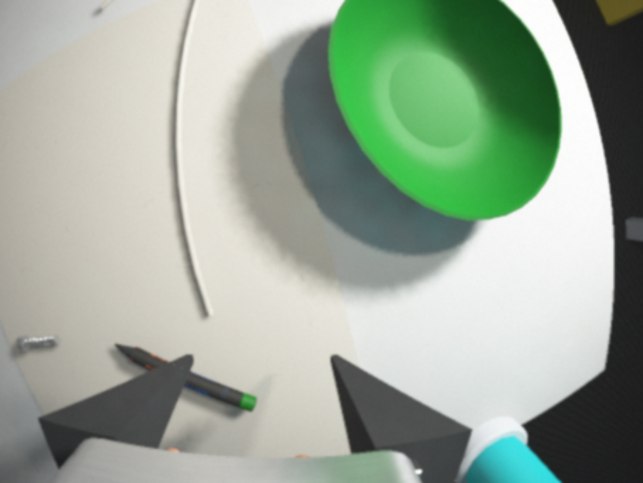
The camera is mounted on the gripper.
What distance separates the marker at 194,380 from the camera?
21.8 centimeters

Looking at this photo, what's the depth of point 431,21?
20.9 centimeters

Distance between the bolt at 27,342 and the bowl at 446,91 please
41.7 centimeters

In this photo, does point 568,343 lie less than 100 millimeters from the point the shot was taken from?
no

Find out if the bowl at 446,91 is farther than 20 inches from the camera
no

